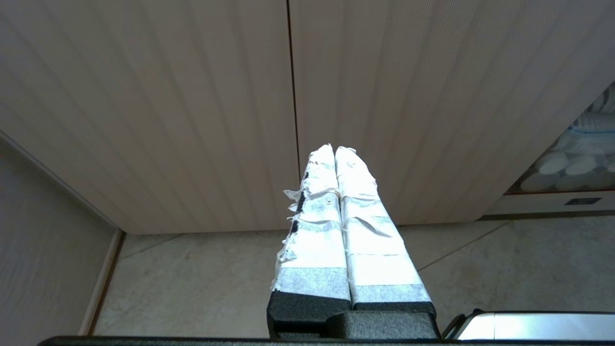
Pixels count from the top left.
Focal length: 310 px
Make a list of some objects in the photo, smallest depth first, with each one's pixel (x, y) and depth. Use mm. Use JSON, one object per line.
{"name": "beige wooden cabinet", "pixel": [177, 116], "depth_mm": 432}
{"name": "clear plastic bag", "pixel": [583, 157], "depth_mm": 665}
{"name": "white rolled item", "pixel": [553, 162], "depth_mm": 677}
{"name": "white rolled item", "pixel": [581, 165], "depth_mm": 686}
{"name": "white rolled item", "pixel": [536, 181], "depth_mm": 736}
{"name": "white rolled item", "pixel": [565, 182], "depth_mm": 737}

